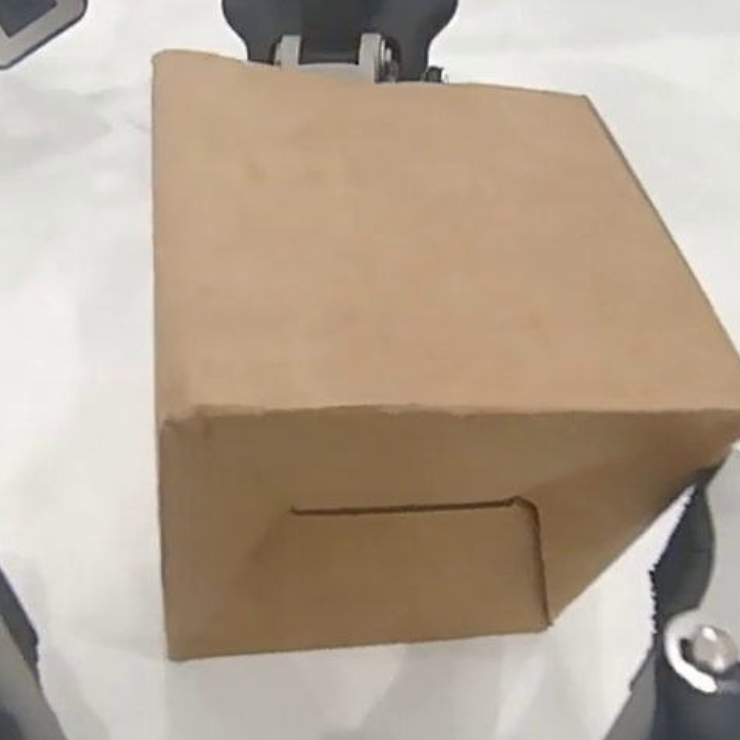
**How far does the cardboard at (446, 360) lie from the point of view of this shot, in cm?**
Looks like 10.1 centimetres.

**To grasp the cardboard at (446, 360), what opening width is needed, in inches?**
Looks like 3.2 inches.

